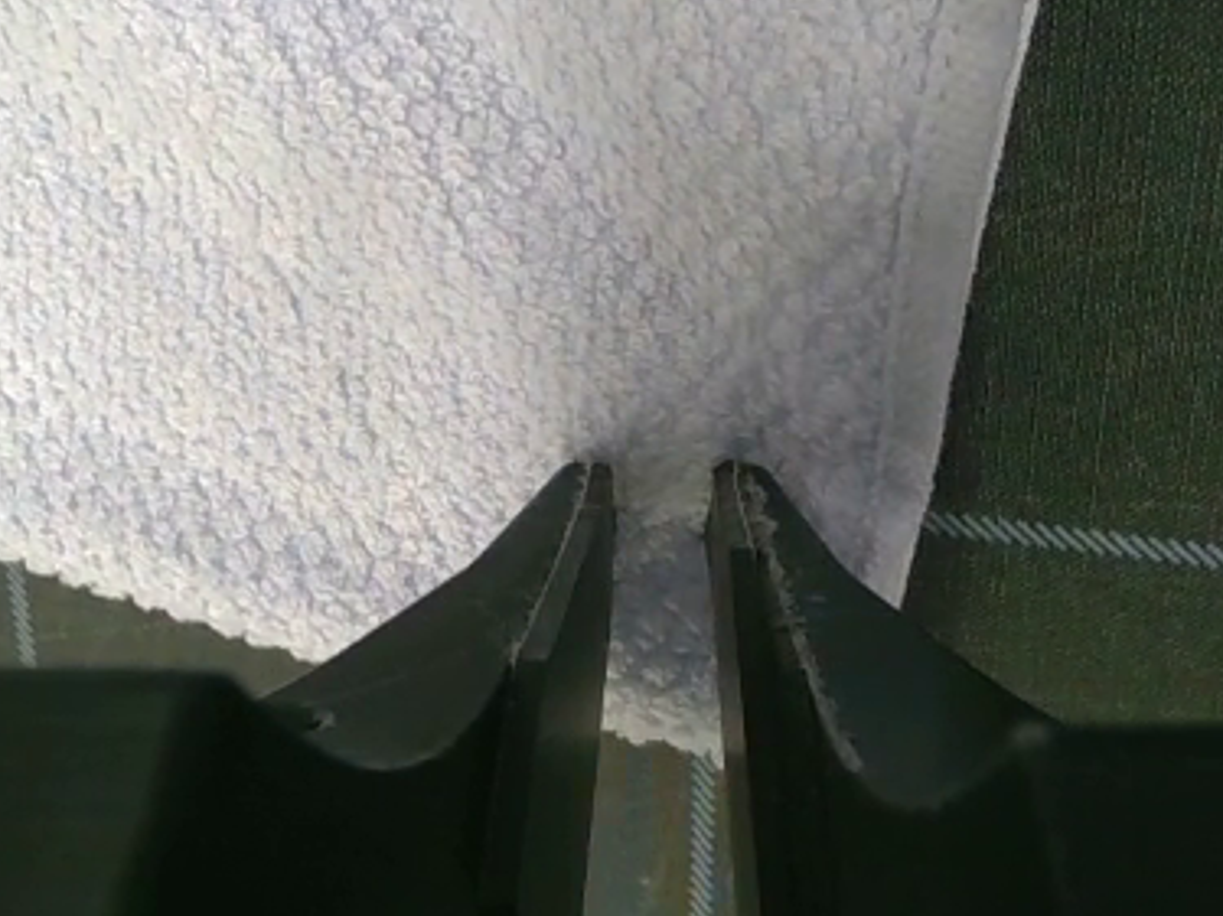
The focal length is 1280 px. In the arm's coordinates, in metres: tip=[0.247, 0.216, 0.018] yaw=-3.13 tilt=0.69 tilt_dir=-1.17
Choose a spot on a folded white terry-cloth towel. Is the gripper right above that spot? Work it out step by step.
Folded white terry-cloth towel: pixel (288, 63)
Where the gripper would land: (665, 500)
Gap right in the image ≈ -0.042 m
Gap up in the image ≈ 0.050 m
Image right, in the arm's axes = (cos(yaw), sin(yaw)) = (cos(-3.13), sin(-3.13)) = (-1.000, -0.012)
Image up, in the arm's axes = (-sin(yaw), cos(yaw)) = (0.012, -1.000)
Move = gap right × image right + gap up × image up = -0.042 × (-1.000, -0.012) + 0.050 × (0.012, -1.000) = (0.043, -0.049) m
New position = tip + move = (0.247, 0.216) + (0.043, -0.049) = (0.290, 0.167) m
Length of the move = √(0.043² + (-0.049)²) = 0.065 m
Lined up (within 0.02 m)? 0.065 ≥ 0.02, so no
